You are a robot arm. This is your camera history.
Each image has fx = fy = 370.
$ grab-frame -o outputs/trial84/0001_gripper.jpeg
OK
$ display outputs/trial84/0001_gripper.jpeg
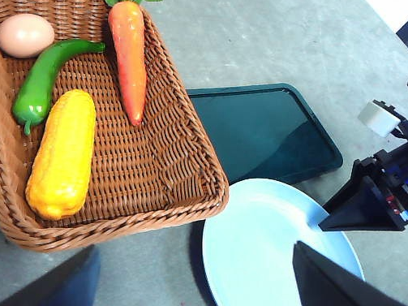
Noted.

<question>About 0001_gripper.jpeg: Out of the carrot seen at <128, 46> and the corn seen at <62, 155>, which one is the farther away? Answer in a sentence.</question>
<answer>When the carrot seen at <128, 46> and the corn seen at <62, 155> are compared by camera distance, the farther is the carrot.</answer>
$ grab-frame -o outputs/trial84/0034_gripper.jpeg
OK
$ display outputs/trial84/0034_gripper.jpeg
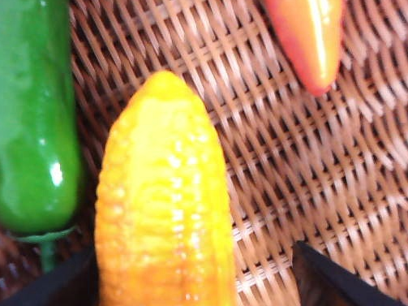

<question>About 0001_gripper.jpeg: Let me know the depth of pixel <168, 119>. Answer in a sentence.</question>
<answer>The photo places pixel <168, 119> at a depth of 400 millimetres.</answer>
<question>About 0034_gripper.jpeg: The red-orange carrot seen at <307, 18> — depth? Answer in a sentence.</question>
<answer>The distance between the lens and the red-orange carrot seen at <307, 18> is 126 millimetres.</answer>
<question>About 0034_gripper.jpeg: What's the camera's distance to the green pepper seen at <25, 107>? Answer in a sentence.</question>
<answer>The distance between the lens and the green pepper seen at <25, 107> is 112 millimetres.</answer>
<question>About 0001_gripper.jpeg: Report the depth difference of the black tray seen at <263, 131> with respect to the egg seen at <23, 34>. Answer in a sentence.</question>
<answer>Seen from the camera, the black tray seen at <263, 131> lies further off than the egg seen at <23, 34> by about 149 millimetres.</answer>
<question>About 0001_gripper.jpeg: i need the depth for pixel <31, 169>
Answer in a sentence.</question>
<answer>The distance between the lens and pixel <31, 169> is 327 millimetres.</answer>
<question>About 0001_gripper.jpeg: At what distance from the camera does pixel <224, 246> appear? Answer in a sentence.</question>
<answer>The camera sees pixel <224, 246> at a depth of 386 millimetres.</answer>
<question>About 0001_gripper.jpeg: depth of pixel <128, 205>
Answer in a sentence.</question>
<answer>The z-distance from the camera to pixel <128, 205> is 354 millimetres.</answer>
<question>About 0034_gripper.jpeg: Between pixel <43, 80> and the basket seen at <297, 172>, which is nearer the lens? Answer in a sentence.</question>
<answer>Between the basket seen at <297, 172> and pixel <43, 80>, the one more in the foreground is pixel <43, 80>.</answer>
